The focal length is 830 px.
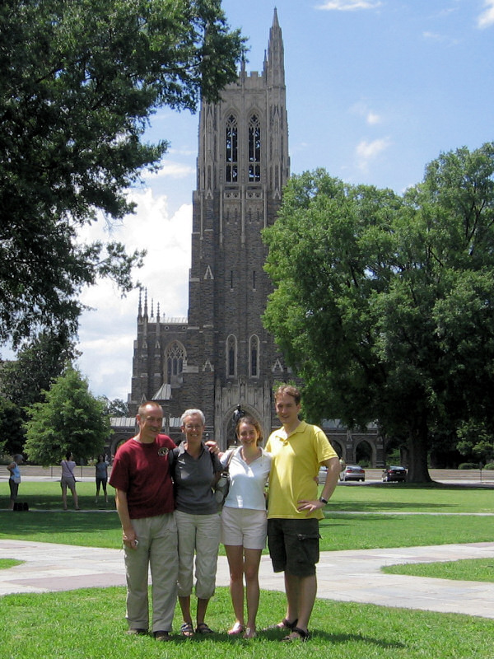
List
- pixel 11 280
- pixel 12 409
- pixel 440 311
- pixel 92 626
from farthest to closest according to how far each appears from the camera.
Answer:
pixel 12 409 → pixel 440 311 → pixel 11 280 → pixel 92 626

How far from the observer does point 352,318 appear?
3669 centimetres

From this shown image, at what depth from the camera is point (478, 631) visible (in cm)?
584

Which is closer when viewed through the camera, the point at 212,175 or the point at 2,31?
the point at 2,31

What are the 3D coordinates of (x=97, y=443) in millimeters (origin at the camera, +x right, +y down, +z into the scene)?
(-8439, 6440, 46938)

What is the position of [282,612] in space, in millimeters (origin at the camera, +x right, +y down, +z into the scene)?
(290, 2287, 6723)

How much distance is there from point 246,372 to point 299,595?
206 feet

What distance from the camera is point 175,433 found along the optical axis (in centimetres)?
6775

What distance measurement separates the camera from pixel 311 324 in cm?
3834

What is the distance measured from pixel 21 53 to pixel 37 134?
2.46 m

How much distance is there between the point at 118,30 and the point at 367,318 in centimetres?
1934

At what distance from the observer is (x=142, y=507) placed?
614 centimetres

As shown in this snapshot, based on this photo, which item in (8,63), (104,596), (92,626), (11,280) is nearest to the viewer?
(92,626)

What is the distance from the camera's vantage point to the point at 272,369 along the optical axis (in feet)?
225

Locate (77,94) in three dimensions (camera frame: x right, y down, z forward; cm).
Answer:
(-408, -567, 2005)

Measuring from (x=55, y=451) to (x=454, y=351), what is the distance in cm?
2312

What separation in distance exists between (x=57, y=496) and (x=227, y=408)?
38.9m

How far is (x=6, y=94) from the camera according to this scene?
19.0 meters

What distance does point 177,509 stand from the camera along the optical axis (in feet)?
20.6

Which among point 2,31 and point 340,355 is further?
point 340,355

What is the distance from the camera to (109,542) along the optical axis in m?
12.7

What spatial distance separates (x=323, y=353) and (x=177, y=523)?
32.5 m

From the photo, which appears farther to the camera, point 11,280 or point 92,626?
point 11,280
